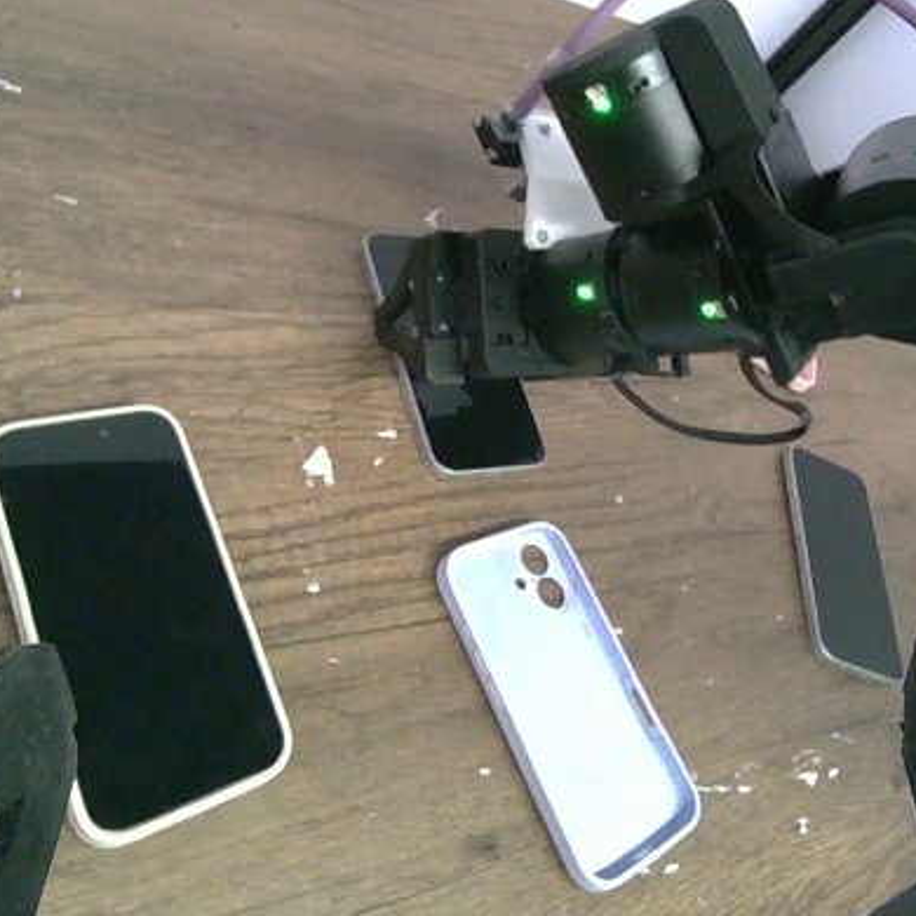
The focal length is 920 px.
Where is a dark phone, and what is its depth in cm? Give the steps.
Position in the image: (851, 616)
Edges: (818, 456), (862, 675)
Size in pixels = sqrt((862 - 818)**2 + (675 - 456)**2) = 223 px
Physical size ~ 14.5 cm
Depth = focal length * physical size / size in pixels = 920 * 14.5 / 223 = 59.8 cm
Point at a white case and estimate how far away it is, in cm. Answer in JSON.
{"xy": [104, 839], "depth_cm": 28.1}
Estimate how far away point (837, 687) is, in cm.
51.7
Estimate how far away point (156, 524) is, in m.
0.346
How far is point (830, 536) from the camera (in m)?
0.578
